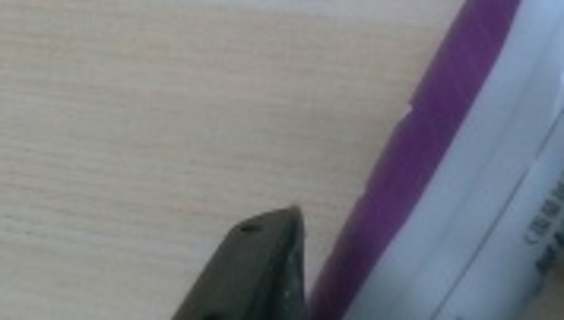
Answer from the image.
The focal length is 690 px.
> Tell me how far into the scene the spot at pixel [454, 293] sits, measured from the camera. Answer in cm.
Close to 9 cm.
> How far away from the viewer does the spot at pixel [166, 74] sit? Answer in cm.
Its depth is about 14 cm.
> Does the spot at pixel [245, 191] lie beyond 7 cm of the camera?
Yes.
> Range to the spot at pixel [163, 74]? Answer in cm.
The depth is 14 cm.
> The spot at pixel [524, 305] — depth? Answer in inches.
It's about 4 in away.
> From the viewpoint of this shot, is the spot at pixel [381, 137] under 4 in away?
No.
